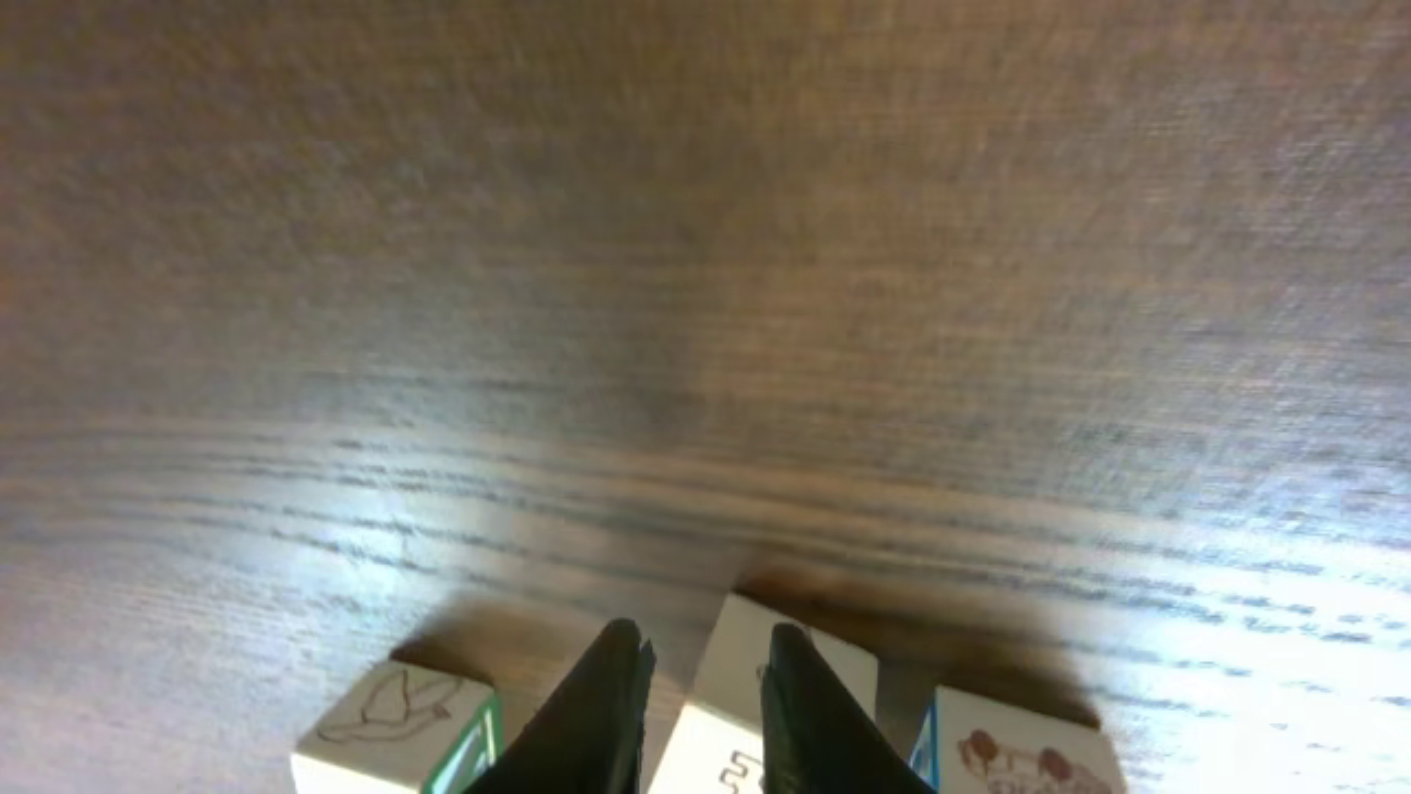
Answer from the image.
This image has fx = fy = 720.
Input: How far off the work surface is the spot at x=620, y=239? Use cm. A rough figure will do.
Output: The spot at x=620, y=239 is 0 cm above the work surface.
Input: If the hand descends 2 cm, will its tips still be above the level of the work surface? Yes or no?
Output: yes
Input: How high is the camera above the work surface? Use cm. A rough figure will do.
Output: The camera is 11 cm above the work surface.
